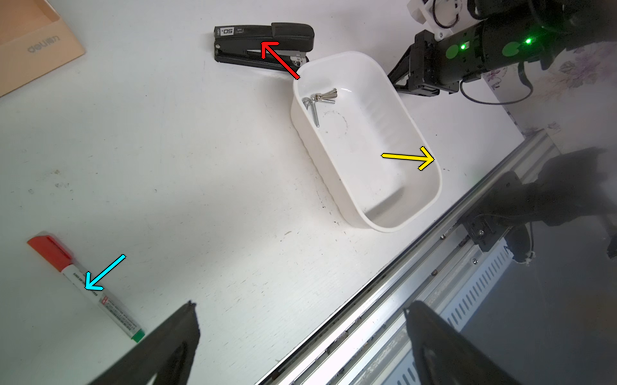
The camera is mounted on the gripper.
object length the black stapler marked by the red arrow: 14.5 centimeters
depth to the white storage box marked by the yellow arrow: 32.6 centimeters
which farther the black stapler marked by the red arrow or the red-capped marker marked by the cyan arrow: The black stapler
